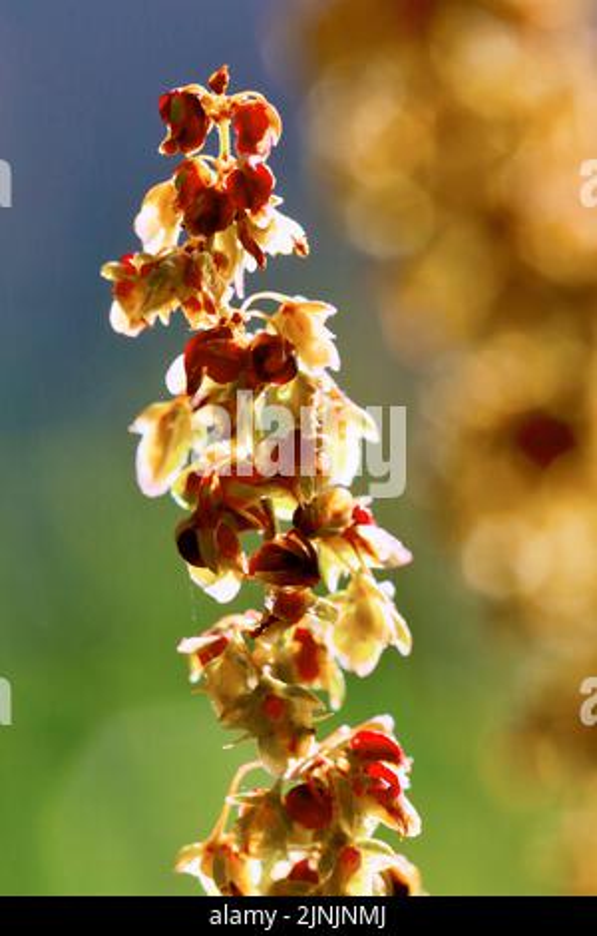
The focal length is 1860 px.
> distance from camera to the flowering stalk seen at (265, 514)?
12.6 centimeters
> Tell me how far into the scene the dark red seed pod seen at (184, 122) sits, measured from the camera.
12.8 centimeters
